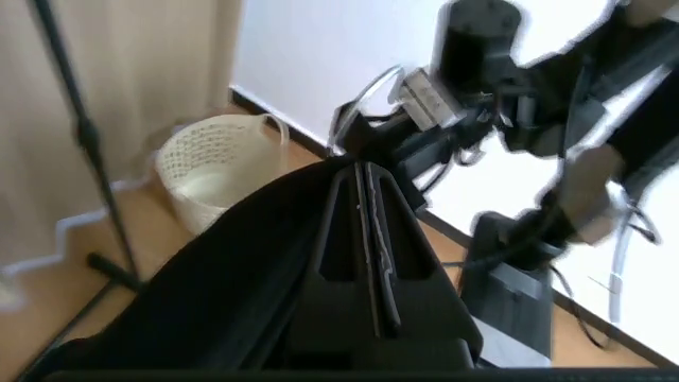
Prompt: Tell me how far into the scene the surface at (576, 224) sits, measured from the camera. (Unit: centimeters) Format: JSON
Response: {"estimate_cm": 42.3}

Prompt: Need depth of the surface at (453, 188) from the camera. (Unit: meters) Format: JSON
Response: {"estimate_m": 1.570}

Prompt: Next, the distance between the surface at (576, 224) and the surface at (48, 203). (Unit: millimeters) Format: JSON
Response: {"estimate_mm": 1196}

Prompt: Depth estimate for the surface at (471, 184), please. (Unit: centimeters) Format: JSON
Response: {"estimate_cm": 151.1}

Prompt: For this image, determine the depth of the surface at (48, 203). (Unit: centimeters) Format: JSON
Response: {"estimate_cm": 92.3}

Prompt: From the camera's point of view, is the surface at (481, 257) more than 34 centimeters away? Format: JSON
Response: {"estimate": true}

